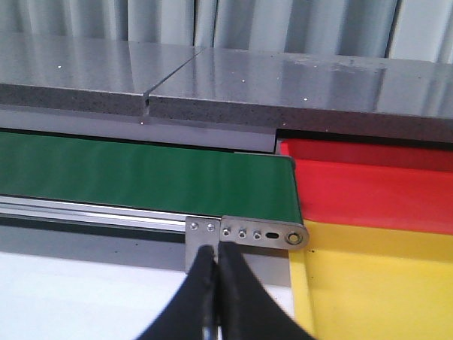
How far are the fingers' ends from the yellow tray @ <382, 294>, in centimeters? About 29.6 cm
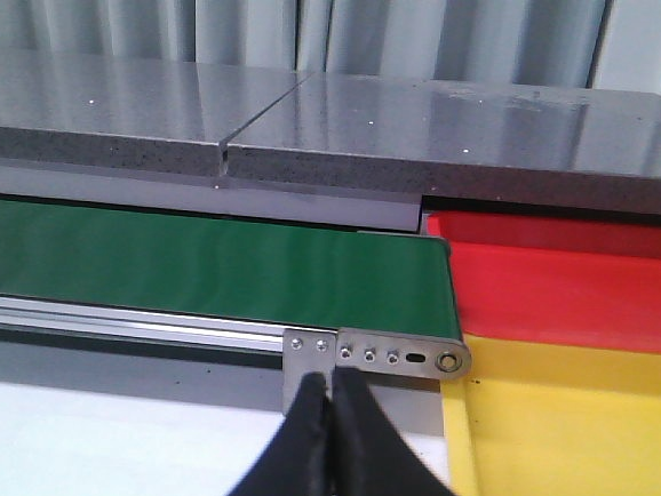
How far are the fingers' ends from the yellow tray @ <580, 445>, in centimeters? About 29.7 cm
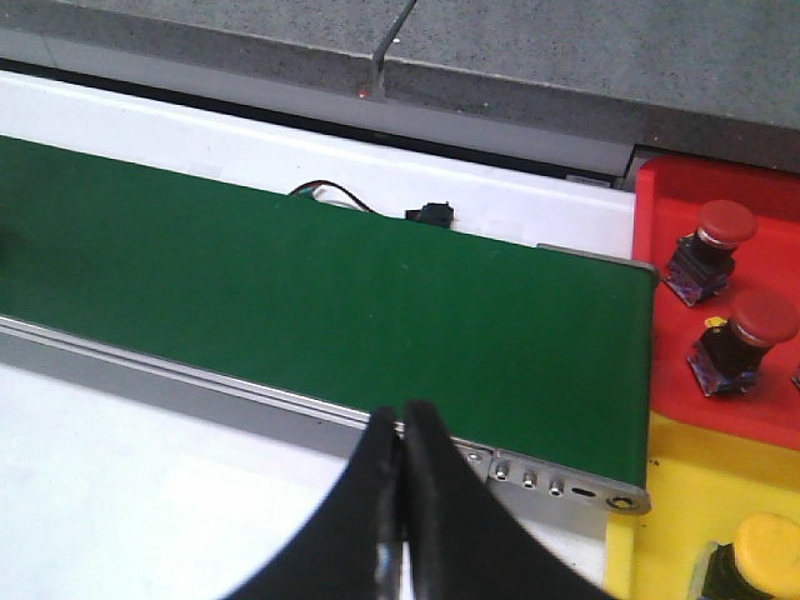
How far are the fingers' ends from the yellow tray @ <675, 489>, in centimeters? About 32.0 cm
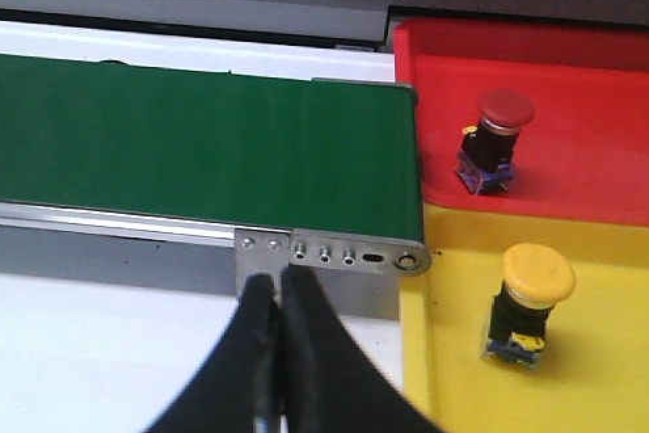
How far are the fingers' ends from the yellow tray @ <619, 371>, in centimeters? About 34.6 cm
